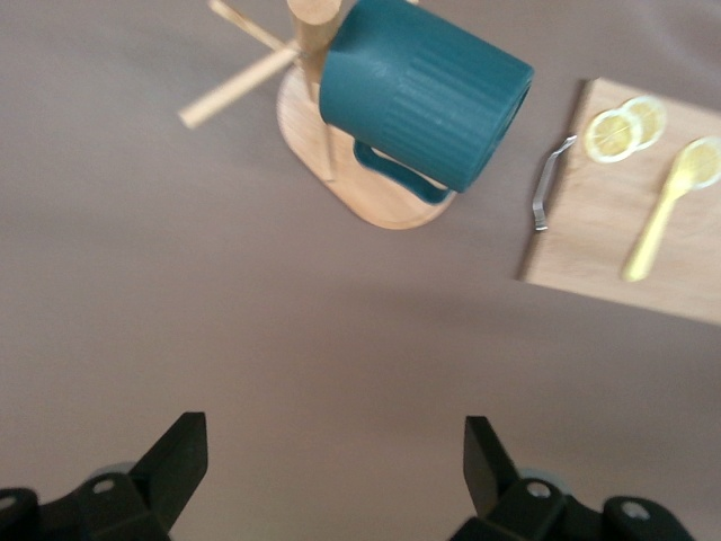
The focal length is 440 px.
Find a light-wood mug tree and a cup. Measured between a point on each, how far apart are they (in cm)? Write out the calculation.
Light-wood mug tree: pixel (381, 202), depth ≈ 49.6 cm
Cup: pixel (426, 96), depth ≈ 21.6 cm
Difference in the image plane ≈ 1.3 cm
Depth difference = 49.6 − 21.6 = 28.0 cm
Total distance = √(difference in the image plane² + depth difference²) = √(1.3² + 28.0²) = 28.0 cm
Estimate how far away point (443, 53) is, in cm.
21.4
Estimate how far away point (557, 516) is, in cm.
9.7
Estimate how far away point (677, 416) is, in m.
0.626
